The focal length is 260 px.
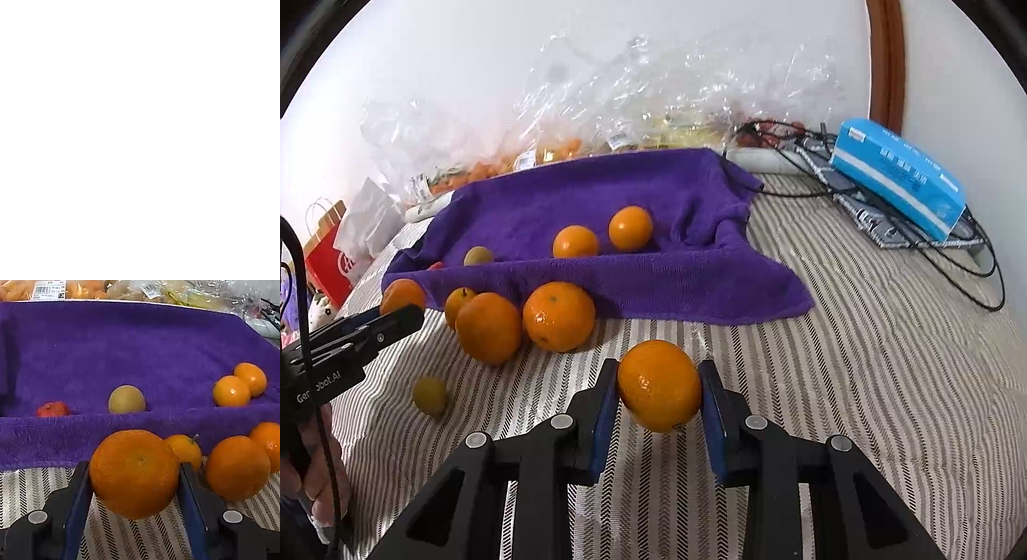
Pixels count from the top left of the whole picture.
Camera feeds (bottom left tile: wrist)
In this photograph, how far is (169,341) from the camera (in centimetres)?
30.9

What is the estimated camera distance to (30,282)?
0.326m

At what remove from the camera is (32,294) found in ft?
1.065

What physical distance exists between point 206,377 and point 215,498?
19.1 centimetres

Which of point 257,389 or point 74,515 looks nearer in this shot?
point 74,515

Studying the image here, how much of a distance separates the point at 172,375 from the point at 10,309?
20.1cm

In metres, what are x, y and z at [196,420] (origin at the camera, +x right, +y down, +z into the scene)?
(0.037, 0.001, 0.165)

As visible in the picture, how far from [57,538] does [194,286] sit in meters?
0.396

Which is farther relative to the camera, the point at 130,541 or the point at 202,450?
the point at 202,450

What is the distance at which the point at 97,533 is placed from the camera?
0.135 metres

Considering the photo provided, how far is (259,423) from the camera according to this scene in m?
0.187

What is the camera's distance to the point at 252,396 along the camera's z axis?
24.5cm

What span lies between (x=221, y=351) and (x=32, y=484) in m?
0.270

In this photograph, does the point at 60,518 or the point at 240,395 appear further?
the point at 240,395

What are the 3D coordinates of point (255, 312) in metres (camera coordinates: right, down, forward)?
(0.199, -0.180, 0.375)

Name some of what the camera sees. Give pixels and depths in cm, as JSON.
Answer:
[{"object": "little red fruit", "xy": [52, 409], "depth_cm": 16.4}, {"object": "big orange", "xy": [134, 473], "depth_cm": 10.0}, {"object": "greenish round fruit", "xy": [126, 400], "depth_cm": 18.2}, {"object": "purple towel", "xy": [118, 348], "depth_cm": 27.5}]

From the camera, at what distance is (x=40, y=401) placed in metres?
0.197

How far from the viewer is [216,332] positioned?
1.105 ft
